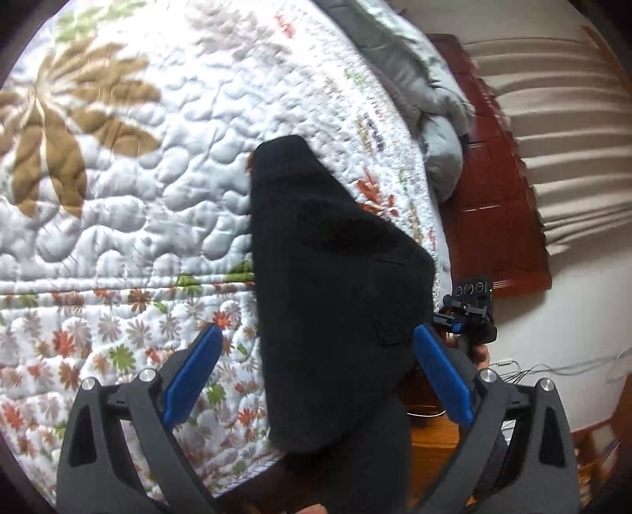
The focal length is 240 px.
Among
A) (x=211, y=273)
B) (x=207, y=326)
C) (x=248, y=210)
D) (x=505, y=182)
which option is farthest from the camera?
(x=505, y=182)

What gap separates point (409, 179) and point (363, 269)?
1.543 feet

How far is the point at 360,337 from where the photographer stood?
20.7cm

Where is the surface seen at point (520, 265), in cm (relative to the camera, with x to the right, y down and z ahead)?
(100.6, 3.1, 89.3)

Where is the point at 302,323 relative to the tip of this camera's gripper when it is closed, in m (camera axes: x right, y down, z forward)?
(-0.011, 0.010, 0.036)

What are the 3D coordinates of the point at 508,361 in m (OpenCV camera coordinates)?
(1.124, 0.602, 0.999)

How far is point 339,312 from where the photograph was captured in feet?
0.64

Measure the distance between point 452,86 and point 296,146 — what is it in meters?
1.09

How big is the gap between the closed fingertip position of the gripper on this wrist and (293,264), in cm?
5.5

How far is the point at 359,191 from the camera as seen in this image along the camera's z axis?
12.22 inches

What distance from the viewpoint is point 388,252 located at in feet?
0.86

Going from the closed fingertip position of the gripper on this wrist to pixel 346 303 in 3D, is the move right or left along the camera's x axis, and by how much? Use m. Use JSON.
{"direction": "right", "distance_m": 0.025}

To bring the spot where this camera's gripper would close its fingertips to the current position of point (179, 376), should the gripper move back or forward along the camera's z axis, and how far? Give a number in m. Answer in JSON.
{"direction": "back", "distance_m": 0.058}

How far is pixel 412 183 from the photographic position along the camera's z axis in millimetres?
616

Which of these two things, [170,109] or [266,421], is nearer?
[170,109]

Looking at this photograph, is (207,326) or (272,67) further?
(272,67)

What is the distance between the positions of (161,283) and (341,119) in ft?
1.06

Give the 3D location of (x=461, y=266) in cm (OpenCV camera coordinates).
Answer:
(70.8, 3.7, 104.6)

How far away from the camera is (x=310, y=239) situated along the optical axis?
0.604ft

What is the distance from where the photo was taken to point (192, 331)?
0.12 m

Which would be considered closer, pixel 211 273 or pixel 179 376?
pixel 179 376

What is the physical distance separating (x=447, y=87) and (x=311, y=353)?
1.13 m

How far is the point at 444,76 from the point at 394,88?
0.40 m

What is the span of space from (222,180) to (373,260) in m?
0.16

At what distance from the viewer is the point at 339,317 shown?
193 mm

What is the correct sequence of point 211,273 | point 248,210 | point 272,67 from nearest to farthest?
point 211,273 < point 248,210 < point 272,67

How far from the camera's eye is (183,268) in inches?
4.83
